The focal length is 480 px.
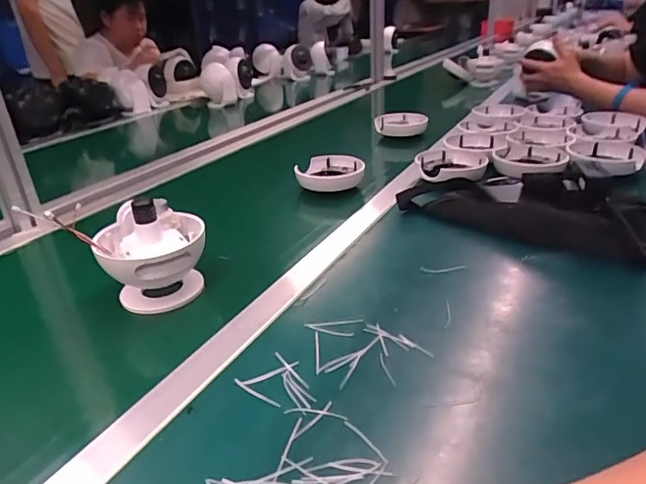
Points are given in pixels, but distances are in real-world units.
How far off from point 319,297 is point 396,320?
8.8 cm

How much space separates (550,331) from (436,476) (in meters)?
0.213

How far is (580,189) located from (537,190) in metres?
0.064

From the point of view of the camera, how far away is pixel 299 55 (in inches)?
87.12

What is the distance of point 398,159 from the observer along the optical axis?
1.146 meters

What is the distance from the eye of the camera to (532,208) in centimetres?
65.0

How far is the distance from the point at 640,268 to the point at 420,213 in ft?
0.928

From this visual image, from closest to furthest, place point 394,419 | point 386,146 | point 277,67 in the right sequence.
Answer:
1. point 394,419
2. point 386,146
3. point 277,67

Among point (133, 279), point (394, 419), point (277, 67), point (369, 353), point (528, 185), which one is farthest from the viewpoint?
point (277, 67)

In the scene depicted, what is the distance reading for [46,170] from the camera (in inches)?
56.74

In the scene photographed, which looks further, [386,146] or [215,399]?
[386,146]

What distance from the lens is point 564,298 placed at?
51.9 centimetres

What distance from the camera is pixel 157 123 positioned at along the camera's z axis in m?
1.663

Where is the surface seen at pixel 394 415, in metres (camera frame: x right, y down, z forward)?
(0.056, 0.136, 0.378)

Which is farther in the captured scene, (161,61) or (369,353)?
(161,61)

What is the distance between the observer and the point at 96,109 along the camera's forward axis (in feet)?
4.912

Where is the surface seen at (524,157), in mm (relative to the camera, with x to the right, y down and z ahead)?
(374, -156, 892)

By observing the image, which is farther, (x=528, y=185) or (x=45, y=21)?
(x=45, y=21)

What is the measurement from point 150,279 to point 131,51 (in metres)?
1.927

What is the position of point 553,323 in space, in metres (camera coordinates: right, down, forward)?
(0.230, 0.082, 0.481)

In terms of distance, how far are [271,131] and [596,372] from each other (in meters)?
1.142

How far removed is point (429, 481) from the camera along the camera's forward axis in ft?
1.066

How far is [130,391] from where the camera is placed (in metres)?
0.940
